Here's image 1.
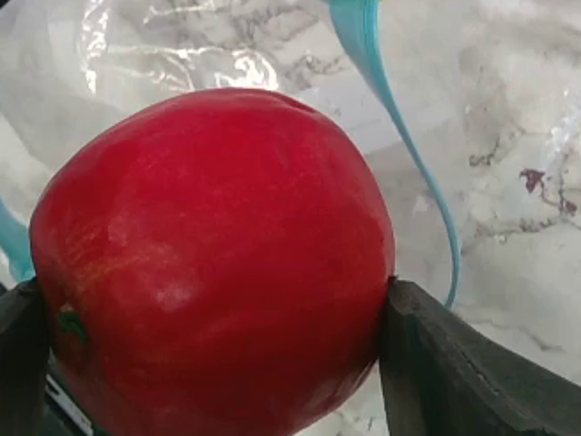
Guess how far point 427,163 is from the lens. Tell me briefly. Approximately 298 mm.
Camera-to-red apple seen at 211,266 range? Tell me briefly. Depth: 114 mm.
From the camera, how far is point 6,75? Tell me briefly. I'd say 412 mm.
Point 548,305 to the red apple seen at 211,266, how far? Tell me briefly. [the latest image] They're about 198 mm apart.
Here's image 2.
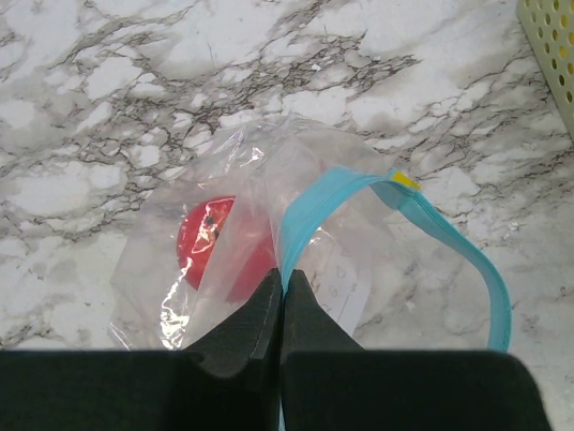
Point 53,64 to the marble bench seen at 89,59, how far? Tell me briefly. That's roughly 40 mm.
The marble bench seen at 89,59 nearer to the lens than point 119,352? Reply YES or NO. NO
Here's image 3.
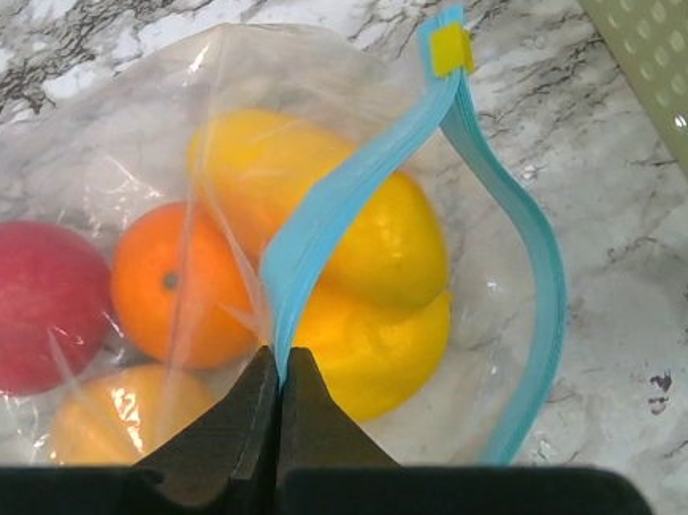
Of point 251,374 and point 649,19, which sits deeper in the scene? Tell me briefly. Farther: point 649,19
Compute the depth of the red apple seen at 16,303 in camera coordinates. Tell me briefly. The red apple seen at 16,303 sits about 254 mm away.
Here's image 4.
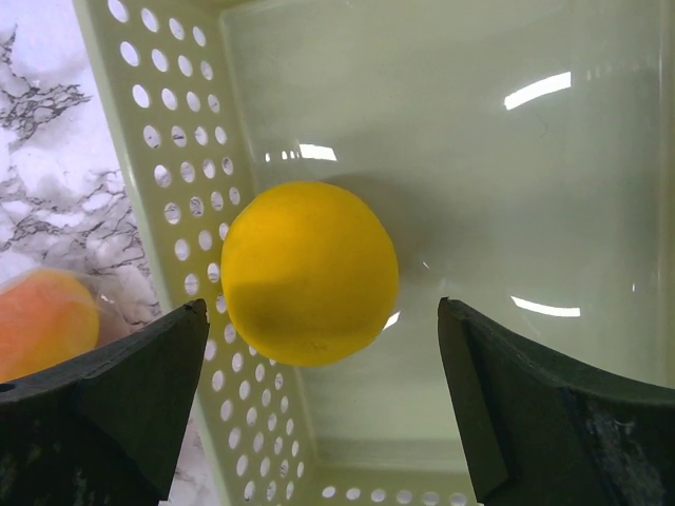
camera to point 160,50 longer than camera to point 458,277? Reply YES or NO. NO
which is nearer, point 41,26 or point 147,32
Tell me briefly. point 147,32
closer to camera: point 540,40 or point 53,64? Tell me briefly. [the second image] Point 540,40 is nearer the lens.
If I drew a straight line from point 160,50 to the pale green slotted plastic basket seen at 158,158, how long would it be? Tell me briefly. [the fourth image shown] Around 45 mm, point to point.
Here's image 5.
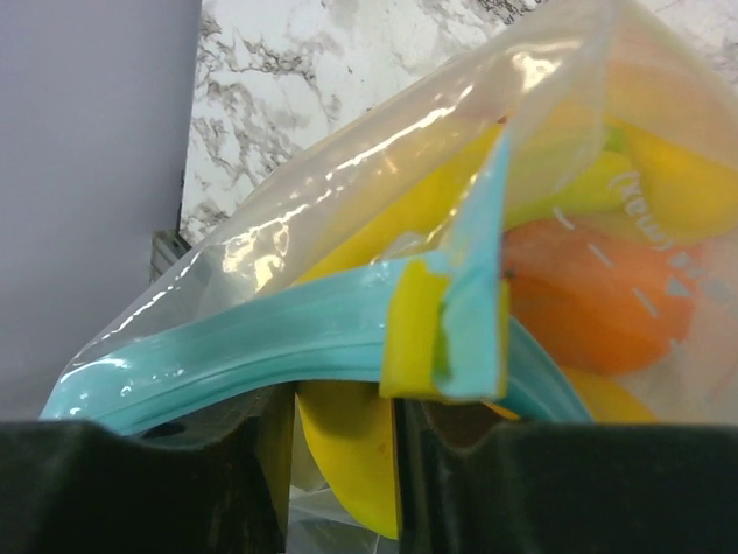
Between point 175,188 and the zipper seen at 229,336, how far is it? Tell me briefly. Around 517 mm, point to point.
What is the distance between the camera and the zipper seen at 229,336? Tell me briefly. It's 109 mm away.
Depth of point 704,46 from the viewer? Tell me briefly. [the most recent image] About 178 mm from the camera.
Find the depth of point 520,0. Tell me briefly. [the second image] Its depth is about 335 mm.
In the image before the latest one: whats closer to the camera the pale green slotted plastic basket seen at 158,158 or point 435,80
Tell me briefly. Closer: the pale green slotted plastic basket seen at 158,158
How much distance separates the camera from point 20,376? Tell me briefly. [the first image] Estimated at 111 mm.
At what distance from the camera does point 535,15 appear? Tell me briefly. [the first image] I'd say 282 mm.
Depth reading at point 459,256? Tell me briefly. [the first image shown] About 290 mm.
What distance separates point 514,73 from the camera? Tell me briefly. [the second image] Approximately 345 mm.
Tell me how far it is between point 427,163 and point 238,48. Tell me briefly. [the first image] Estimated: 113 mm.
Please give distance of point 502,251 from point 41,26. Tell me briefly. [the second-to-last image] approx 281 mm
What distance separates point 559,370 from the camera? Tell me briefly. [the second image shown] Maybe 285 mm.
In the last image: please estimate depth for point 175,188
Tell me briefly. 566 mm or so.
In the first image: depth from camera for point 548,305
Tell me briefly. 275 mm.
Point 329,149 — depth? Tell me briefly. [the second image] I'd estimate 355 mm.
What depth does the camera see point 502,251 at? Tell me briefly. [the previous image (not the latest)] I'd estimate 203 mm.
